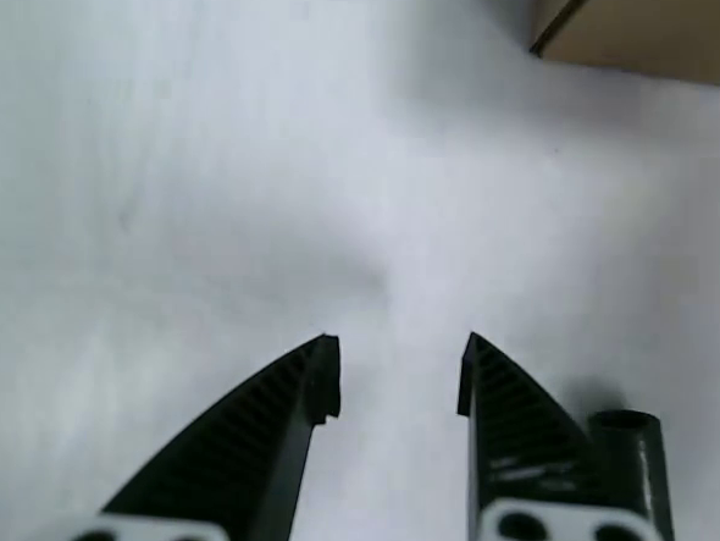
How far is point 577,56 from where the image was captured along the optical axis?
15.0 cm

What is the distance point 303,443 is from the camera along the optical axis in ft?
0.36

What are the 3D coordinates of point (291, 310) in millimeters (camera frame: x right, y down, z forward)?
(-19, 11, 155)

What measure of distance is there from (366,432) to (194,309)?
59 millimetres

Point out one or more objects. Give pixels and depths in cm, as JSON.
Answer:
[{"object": "black sleeve", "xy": [637, 469], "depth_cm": 13.8}, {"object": "box", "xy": [647, 31], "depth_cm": 12.8}]

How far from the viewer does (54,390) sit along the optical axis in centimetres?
15.5

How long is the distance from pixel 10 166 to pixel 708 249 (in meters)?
0.20

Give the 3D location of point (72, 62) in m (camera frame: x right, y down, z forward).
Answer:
(-0.080, -0.058, 0.155)

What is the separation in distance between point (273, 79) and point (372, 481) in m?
0.12

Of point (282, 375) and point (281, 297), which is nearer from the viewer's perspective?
point (282, 375)

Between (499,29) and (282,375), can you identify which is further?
(499,29)

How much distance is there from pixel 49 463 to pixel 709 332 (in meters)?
0.19

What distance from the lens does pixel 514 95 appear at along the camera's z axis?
6.07 inches

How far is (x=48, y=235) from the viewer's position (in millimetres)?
155

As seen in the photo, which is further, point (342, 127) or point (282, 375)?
point (342, 127)

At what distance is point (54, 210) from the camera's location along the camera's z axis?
0.508 ft

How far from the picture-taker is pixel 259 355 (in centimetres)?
15.5

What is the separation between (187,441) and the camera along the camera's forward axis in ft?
0.32
